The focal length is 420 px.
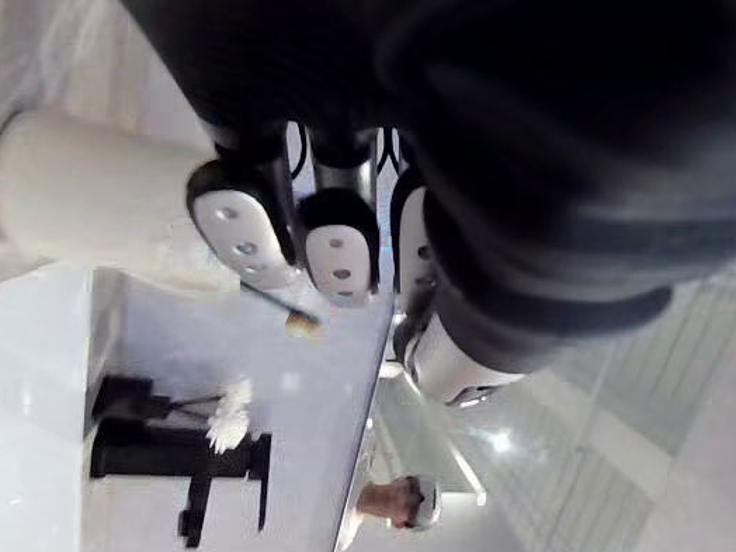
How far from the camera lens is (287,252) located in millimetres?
111

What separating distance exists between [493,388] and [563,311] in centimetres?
3.6

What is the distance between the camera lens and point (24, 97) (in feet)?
0.888

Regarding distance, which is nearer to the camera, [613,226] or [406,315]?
[613,226]

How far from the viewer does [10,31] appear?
247mm

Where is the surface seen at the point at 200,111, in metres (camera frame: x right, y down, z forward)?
(-0.029, -0.029, 0.082)

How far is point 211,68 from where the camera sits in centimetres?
7.2

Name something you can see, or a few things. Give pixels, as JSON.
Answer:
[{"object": "cup", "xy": [76, 193]}]

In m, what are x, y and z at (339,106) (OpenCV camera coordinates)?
(-0.005, -0.029, 0.077)

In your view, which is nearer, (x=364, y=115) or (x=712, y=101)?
(x=712, y=101)

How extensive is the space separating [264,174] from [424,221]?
3.7cm

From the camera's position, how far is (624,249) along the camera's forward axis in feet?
0.198

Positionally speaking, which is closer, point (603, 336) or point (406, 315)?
point (603, 336)

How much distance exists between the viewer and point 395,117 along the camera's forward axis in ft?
0.234

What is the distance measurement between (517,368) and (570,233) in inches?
1.44

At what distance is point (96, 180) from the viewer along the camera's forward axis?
0.865 feet

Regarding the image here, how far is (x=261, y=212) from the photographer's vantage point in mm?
98

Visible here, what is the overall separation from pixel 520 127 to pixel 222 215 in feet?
0.219
